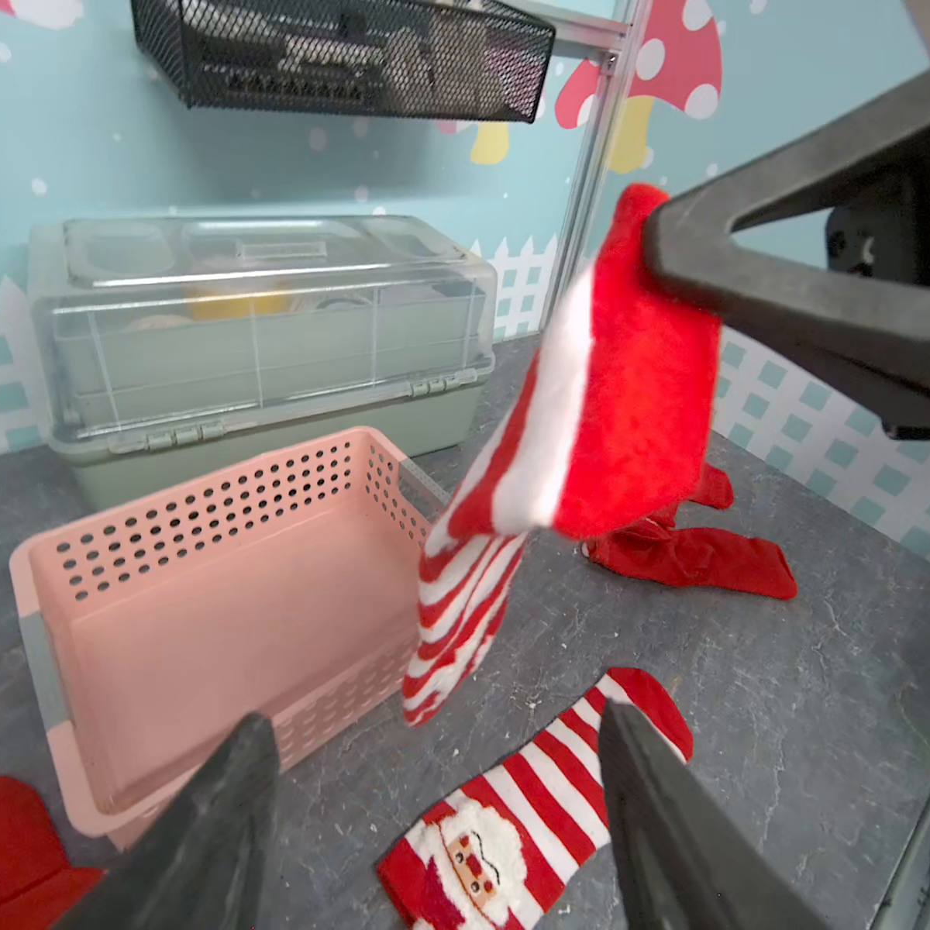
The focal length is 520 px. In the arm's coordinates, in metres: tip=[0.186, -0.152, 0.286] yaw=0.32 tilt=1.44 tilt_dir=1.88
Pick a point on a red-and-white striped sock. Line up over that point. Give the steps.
Red-and-white striped sock: pixel (610, 404)
Going straight down, the gripper lands: below the image
Offset right in the image ≈ 0.027 m
Offset up in the image ≈ 0.034 m
Image right, in the arm's axes = (cos(yaw), sin(yaw)) = (cos(0.32), sin(0.32)) = (0.949, 0.315)
Image up, in the arm's axes = (-sin(yaw), cos(yaw)) = (-0.315, 0.949)
Move = offset right · image right + offset up · image up = 0.027 · (0.949, 0.315) + 0.034 · (-0.315, 0.949) = (0.015, 0.041) m
Goal = tip + move = (0.186, -0.152) + (0.015, 0.041) = (0.201, -0.111) m
Distance to move = √(0.015² + 0.041²) = 0.044 m
Lined up already (within 0.02 m)? 0.044 ≥ 0.02, so no
